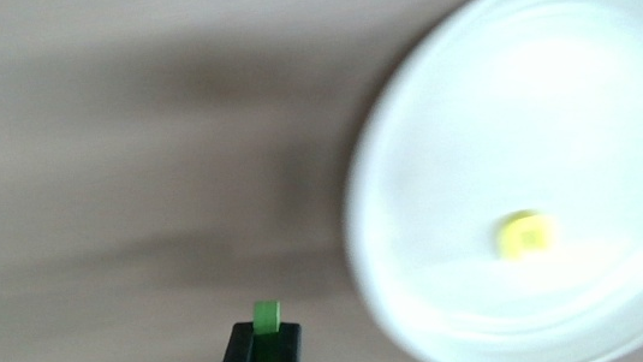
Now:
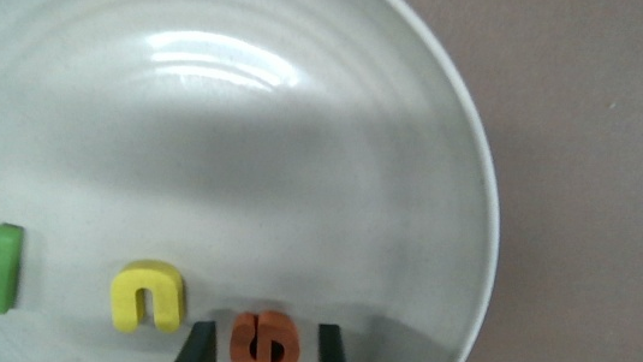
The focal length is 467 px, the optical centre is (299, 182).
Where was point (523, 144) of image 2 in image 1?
out of view
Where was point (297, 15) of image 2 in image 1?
[600, 9]
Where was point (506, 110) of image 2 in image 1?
out of view
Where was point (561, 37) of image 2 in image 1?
out of view
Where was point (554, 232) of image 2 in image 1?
out of view
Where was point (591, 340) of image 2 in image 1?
out of view
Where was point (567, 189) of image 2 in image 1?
out of view
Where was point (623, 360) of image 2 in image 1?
out of view
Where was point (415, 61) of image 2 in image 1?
out of view
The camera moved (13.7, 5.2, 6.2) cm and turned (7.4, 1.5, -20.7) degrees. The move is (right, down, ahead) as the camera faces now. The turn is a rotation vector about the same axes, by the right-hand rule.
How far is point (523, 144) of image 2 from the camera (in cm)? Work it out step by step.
Match in image 1: out of view, so can't triangulate
Depth by eye ≈ 16.2 cm
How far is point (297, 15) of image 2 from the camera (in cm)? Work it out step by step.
Match in image 1: (600, 9)
Lens distortion: small
Corrected for the turn = (600, 9) rotated by (-7.4, -1.5, 20.7) degrees = (606, 185)
Disparity in x = 606 - 297 = 309 px
Pixels from centre = 606 - 299 = 307 px
Depth = (focal length * move right - pixels from centre * move ahead) / disparity = (467 * 13.7 - 307 * 6.2) / 309 = (6397.9 - 1903.4) / 309 = 4494.5 / 309 = 14.5 cm
